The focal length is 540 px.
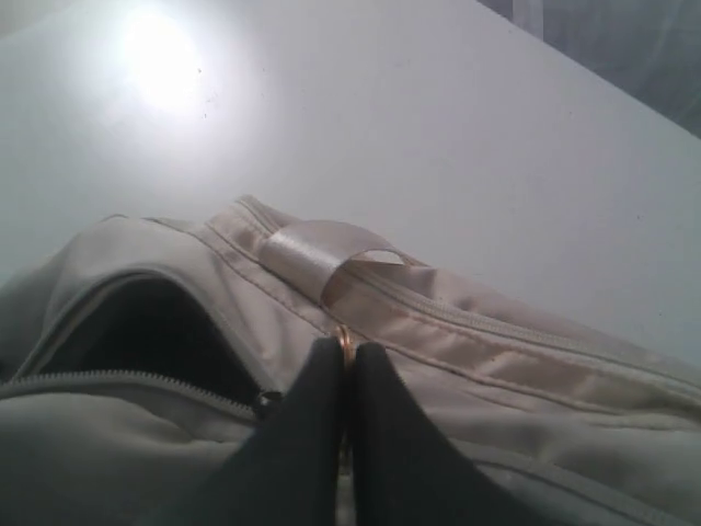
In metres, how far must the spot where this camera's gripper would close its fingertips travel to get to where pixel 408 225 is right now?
0.31

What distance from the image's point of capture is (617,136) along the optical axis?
0.42 metres

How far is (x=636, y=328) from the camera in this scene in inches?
13.11

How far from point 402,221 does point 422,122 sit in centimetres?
11.3

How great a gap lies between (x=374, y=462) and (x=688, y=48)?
0.56m

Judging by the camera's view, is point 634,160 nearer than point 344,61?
Yes

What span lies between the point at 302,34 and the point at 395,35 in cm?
11.6

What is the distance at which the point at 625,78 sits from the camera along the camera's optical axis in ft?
1.92

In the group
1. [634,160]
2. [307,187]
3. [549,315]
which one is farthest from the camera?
[307,187]

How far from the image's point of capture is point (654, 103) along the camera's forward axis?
566 millimetres

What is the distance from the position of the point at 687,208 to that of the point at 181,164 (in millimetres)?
436

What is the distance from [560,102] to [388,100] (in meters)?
0.15

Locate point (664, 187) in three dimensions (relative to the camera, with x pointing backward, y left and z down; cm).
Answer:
(-38.6, -22.3, -3.7)

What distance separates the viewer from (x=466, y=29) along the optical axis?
55.4 cm

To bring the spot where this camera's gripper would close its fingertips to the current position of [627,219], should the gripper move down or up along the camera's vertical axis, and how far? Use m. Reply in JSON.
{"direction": "up", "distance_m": 0.046}

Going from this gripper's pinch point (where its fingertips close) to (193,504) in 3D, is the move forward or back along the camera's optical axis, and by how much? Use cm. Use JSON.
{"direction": "back", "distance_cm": 5.9}

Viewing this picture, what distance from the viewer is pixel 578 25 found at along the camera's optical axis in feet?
2.00

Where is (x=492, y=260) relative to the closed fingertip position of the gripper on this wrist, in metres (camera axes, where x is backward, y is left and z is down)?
(-0.267, -0.103, -0.017)

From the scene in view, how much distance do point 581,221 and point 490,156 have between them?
95 millimetres

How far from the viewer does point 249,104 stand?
57.4 cm

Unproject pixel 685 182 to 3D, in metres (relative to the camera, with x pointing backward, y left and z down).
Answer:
(-0.385, -0.237, -0.040)

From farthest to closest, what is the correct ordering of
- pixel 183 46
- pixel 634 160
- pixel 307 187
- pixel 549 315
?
pixel 183 46
pixel 307 187
pixel 634 160
pixel 549 315

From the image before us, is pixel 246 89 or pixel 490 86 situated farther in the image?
pixel 246 89

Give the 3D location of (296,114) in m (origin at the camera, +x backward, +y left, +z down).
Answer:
(-0.543, 0.053, -0.126)

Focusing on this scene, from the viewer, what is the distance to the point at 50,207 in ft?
1.81

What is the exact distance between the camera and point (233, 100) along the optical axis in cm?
58.5

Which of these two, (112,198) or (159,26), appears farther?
(159,26)
